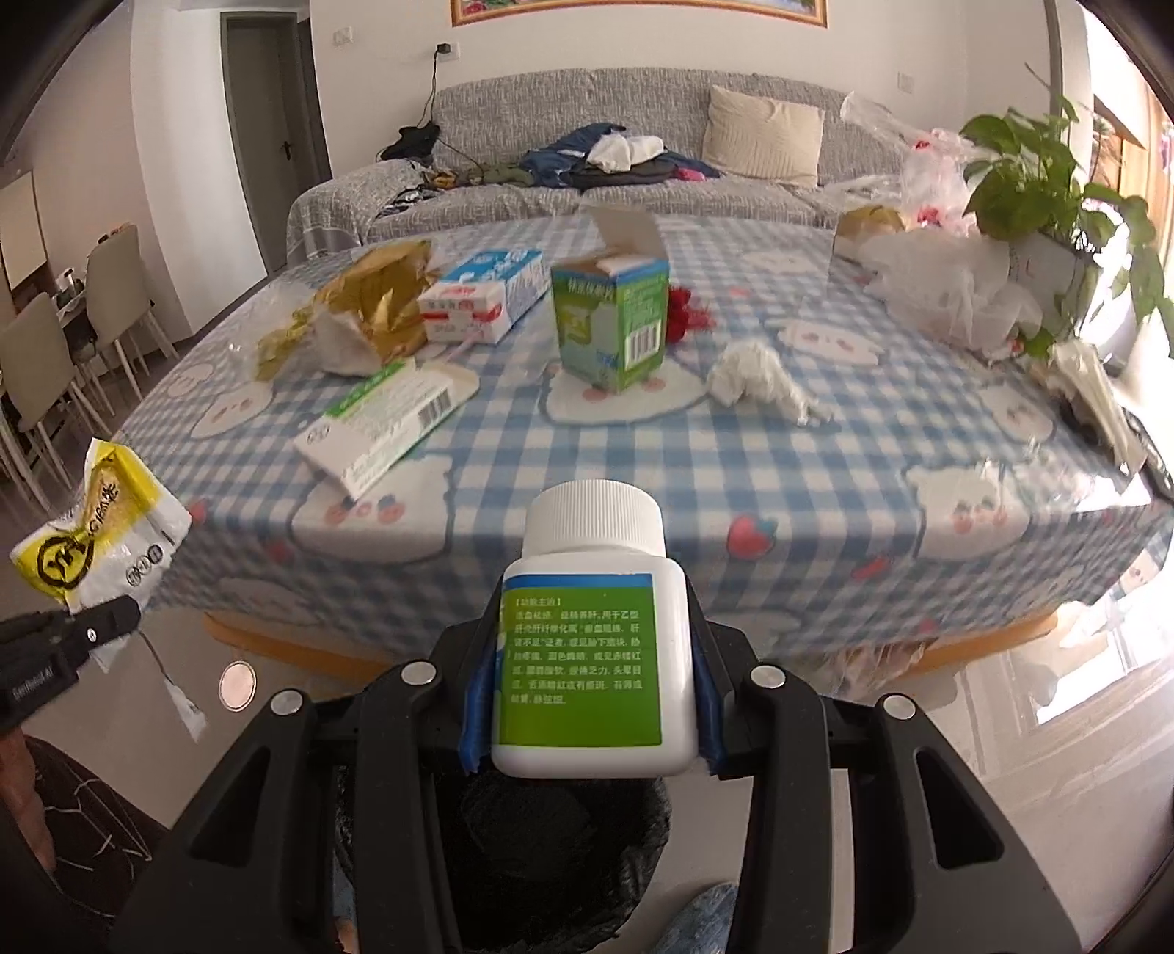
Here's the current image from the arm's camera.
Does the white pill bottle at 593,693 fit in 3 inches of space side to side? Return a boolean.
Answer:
true
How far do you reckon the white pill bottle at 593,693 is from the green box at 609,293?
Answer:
8.2 inches
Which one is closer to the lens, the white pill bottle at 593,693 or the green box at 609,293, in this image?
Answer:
the white pill bottle
